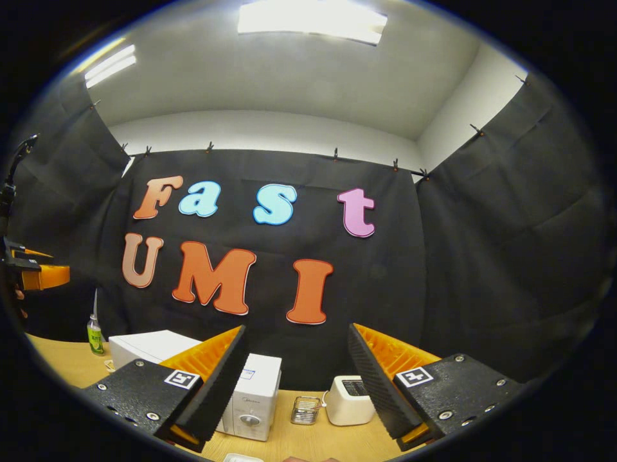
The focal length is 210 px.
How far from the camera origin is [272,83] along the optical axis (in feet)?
5.45

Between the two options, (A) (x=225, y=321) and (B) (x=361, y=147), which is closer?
(A) (x=225, y=321)

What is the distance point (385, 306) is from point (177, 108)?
10.477 ft

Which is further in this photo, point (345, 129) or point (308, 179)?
point (345, 129)

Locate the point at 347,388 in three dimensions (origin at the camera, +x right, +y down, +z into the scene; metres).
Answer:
(0.125, 0.530, 0.432)

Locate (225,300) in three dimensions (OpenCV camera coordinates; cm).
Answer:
(-32.8, 31.6, 73.3)

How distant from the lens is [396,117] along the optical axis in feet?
6.30

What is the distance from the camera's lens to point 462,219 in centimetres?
78.4

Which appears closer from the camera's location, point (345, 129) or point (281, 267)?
point (281, 267)

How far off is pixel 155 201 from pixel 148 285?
51.4 centimetres

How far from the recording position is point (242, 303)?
73.6 cm

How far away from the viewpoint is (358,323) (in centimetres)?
74.6

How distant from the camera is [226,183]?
95.7 cm

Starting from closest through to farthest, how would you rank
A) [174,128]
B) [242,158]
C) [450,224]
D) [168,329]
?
[168,329] < [450,224] < [242,158] < [174,128]

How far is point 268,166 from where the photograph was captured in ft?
3.35

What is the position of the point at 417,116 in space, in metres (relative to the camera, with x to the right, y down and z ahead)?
(1.289, -1.519, 1.800)

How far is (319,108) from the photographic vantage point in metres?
1.99

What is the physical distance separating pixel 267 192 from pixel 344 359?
916mm

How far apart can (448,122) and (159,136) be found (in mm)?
3187

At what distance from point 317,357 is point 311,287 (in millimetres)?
338

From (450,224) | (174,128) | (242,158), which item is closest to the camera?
(450,224)

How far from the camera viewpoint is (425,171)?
1157mm

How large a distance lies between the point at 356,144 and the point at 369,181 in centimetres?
121.2
